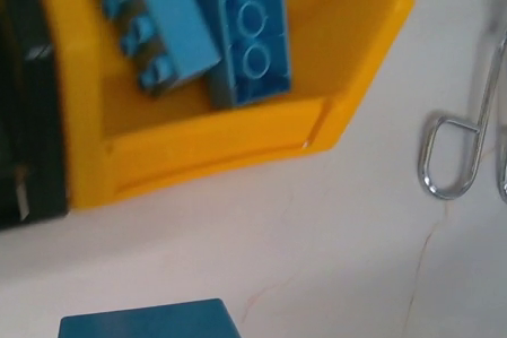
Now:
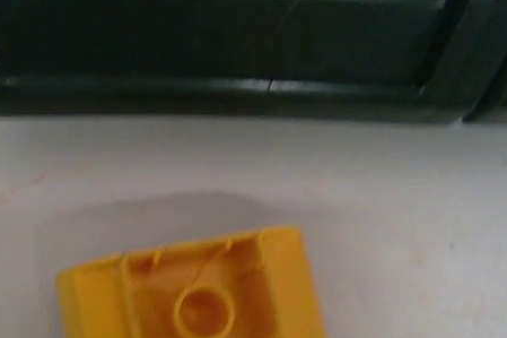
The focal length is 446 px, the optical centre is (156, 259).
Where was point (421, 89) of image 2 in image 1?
moved
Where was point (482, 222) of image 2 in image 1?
out of view
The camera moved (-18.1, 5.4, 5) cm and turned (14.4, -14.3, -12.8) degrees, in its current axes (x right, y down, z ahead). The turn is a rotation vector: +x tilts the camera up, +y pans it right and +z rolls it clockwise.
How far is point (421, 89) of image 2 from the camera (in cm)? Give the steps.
In image 1: it moved, so can't triangulate
Depth ≈ 9.2 cm
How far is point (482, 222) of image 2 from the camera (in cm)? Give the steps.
In image 1: out of view, so can't triangulate
Depth ≈ 12.9 cm
